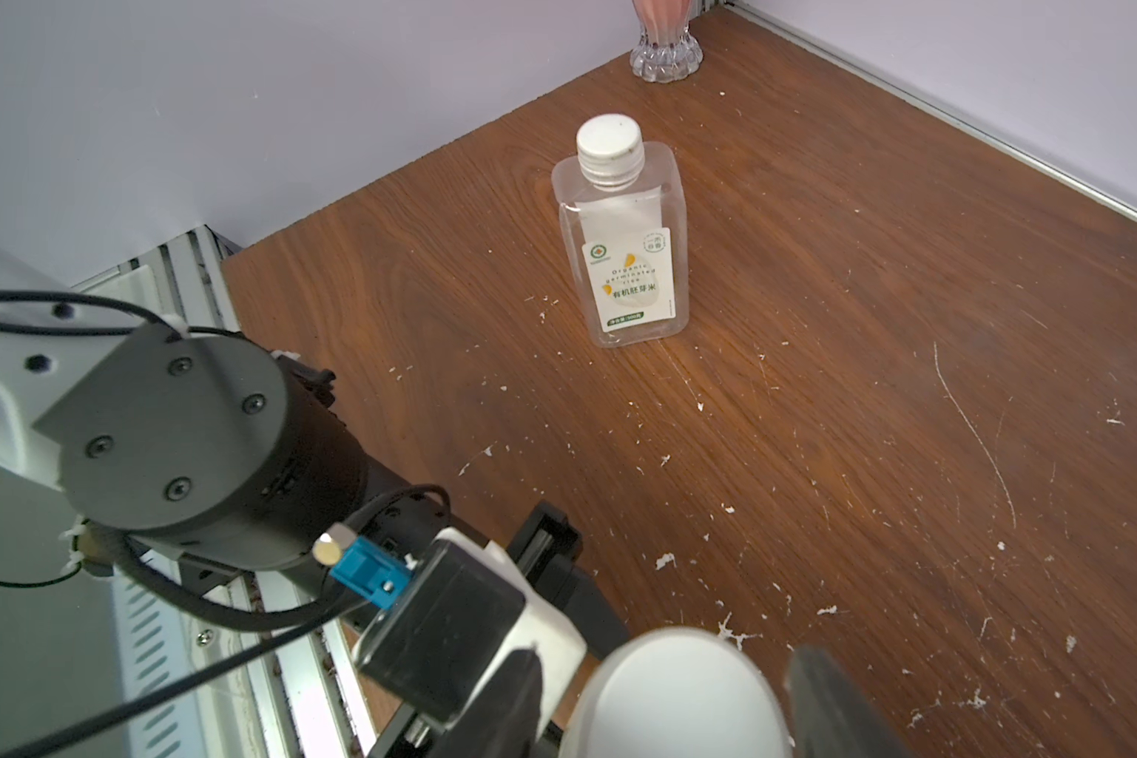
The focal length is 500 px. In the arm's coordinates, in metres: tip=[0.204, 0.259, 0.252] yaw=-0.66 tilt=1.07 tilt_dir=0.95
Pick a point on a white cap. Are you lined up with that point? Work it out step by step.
White cap: at (606, 140)
Spot straight below the gripper: (646, 675)
Error right in the picture ≈ -0.028 m
Error up in the picture ≈ 0.272 m
Picture right, in the arm's axes = (cos(yaw), sin(yaw)) = (cos(-0.66), sin(-0.66)) = (0.790, -0.613)
Picture up, in the arm's axes = (-sin(yaw), cos(yaw)) = (0.613, 0.790)
Move = error right × picture right + error up × picture up = -0.028 × (0.790, -0.613) + 0.272 × (0.613, 0.790) = (0.145, 0.232) m
Target = tip + move = (0.204, 0.259) + (0.145, 0.232) = (0.349, 0.491) m
Length of the move = √(0.145² + 0.232²) = 0.274 m
Lined up (within 0.02 m)? 0.274 ≥ 0.02, so no
